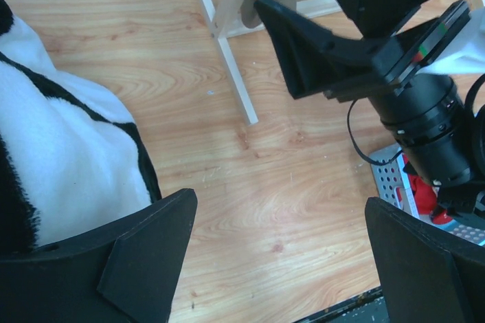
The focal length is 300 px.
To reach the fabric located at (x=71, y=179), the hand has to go left.
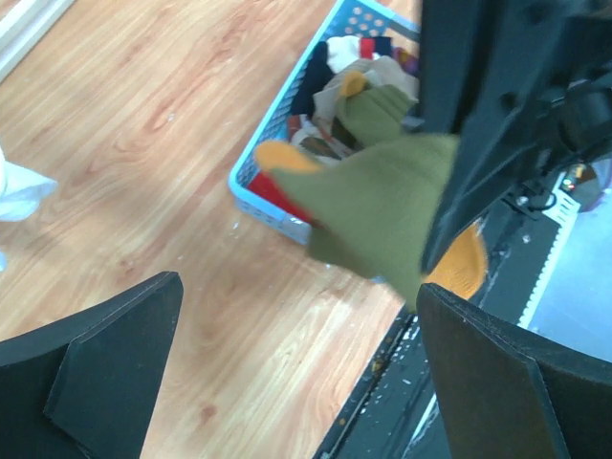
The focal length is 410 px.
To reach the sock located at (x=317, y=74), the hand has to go right.
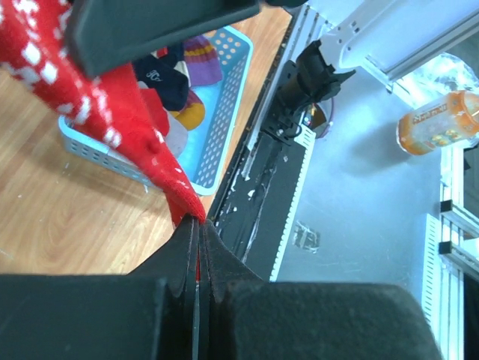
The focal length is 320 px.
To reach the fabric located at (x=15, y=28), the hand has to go left.
